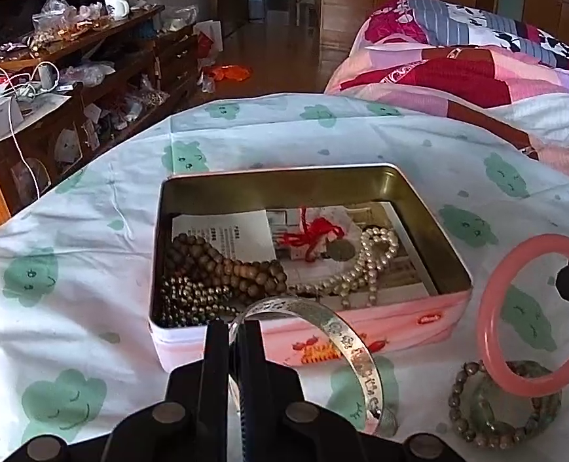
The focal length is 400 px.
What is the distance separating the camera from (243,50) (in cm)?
291.9

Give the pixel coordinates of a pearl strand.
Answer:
(362, 268)

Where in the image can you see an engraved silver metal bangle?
[346,350]

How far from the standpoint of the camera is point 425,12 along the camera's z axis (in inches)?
49.51

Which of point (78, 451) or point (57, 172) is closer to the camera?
point (78, 451)

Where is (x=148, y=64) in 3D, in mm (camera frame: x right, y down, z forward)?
(-579, -735, 1584)

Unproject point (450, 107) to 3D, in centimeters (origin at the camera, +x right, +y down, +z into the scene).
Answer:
(28.8, -20.6, 62.6)

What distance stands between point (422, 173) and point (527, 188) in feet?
0.428

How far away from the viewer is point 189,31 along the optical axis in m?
1.868

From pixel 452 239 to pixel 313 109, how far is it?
0.259 metres

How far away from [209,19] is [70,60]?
1.901m

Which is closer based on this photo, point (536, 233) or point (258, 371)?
point (258, 371)

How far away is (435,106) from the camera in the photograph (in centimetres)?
63.4

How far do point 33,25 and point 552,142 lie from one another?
1.663 meters

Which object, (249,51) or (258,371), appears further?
(249,51)

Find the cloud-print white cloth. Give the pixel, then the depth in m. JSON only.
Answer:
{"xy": [67, 301], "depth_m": 0.247}

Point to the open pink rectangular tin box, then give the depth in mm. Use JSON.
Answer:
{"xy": [421, 324], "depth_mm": 234}

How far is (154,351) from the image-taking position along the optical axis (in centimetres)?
23.6

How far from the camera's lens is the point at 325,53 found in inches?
117.14

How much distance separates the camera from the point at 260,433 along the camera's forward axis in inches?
2.98

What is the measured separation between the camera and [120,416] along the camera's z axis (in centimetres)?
19.2
